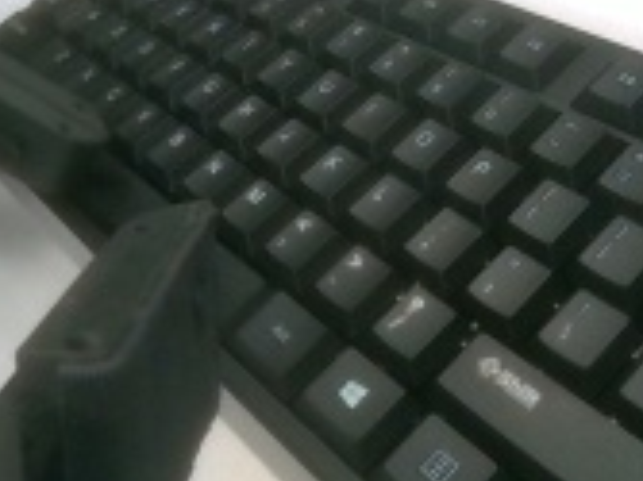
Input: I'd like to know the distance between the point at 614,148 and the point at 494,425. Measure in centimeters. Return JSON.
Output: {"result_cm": 7.2}
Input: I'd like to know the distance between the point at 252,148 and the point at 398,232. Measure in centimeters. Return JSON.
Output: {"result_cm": 5.7}
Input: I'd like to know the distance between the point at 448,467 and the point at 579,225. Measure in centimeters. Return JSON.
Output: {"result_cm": 5.9}
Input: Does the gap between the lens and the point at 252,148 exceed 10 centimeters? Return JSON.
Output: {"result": true}
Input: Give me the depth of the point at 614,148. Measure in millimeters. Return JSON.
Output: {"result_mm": 185}
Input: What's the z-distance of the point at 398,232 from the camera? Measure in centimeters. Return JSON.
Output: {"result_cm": 19.1}
